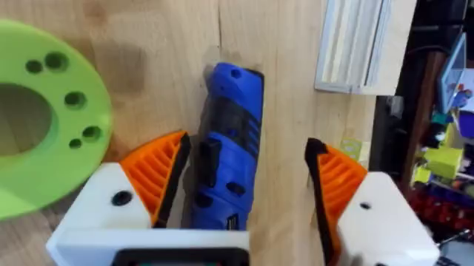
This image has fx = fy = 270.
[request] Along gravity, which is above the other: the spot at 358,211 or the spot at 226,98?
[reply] the spot at 358,211
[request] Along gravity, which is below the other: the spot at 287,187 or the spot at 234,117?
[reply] the spot at 287,187
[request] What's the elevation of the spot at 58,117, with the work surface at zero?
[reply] approx. 19 mm
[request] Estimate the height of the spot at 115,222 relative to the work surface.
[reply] approx. 71 mm
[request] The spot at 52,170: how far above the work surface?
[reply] approx. 18 mm
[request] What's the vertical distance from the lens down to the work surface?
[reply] approx. 168 mm
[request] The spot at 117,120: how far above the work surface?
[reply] approx. 0 mm
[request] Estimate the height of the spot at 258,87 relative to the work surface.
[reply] approx. 33 mm
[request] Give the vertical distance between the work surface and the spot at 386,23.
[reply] approx. 51 mm
